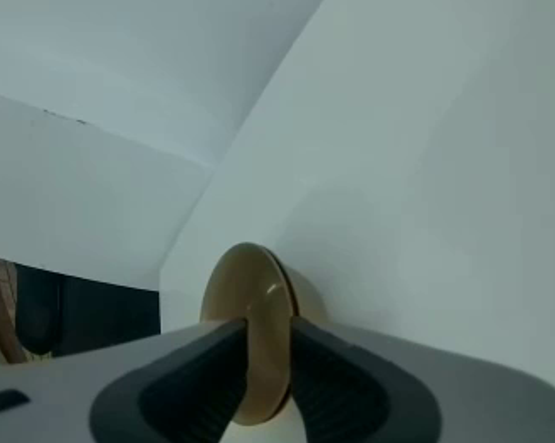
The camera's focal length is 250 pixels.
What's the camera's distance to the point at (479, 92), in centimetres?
11.8 centimetres, roughly.

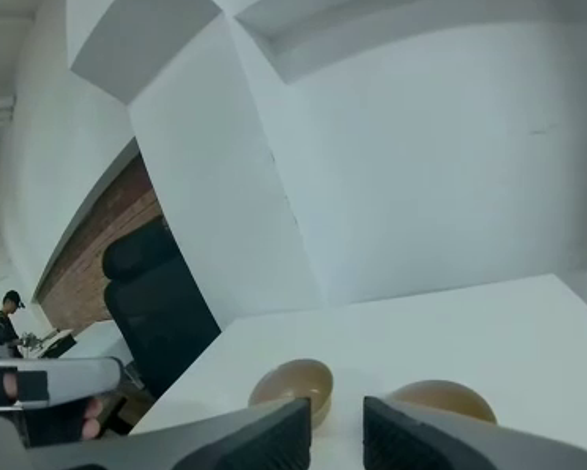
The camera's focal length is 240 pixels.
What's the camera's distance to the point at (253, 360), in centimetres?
43.6 centimetres, roughly.

